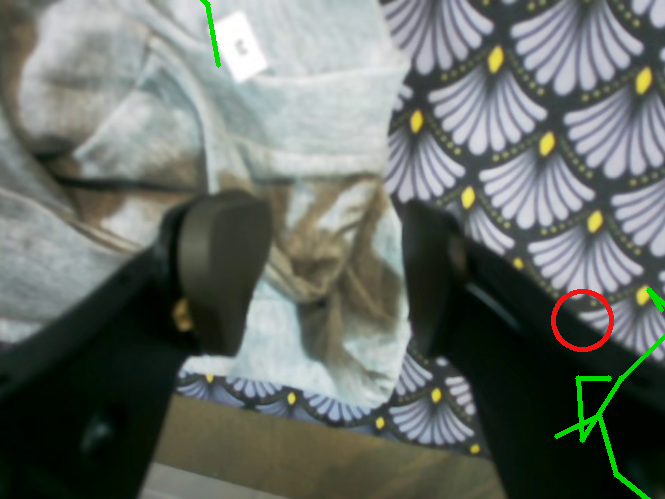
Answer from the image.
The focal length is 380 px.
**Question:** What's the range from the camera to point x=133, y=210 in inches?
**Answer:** about 4.9 inches

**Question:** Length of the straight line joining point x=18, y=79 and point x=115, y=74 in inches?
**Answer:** about 1.4 inches

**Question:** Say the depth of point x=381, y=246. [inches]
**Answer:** about 5.4 inches

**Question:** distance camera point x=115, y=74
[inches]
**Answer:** about 4.8 inches

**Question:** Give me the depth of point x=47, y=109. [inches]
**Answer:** about 4.9 inches

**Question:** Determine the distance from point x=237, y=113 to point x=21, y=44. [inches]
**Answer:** about 3.0 inches

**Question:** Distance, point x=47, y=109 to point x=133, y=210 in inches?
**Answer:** about 1.7 inches

